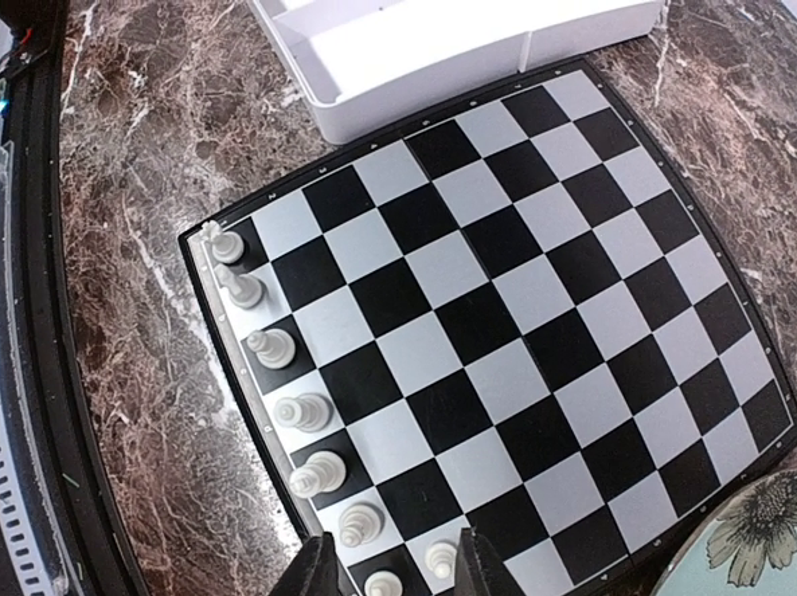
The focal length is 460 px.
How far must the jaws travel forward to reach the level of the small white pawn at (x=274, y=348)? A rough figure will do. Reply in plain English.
Approximately 12cm.
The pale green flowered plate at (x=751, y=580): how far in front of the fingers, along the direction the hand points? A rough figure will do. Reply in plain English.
4cm ahead.
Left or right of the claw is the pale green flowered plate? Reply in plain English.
Pretty sure it's right.
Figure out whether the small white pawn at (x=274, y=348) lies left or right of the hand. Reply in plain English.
Pretty sure it's left.
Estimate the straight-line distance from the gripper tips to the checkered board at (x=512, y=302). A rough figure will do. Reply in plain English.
15cm from the fingertips.
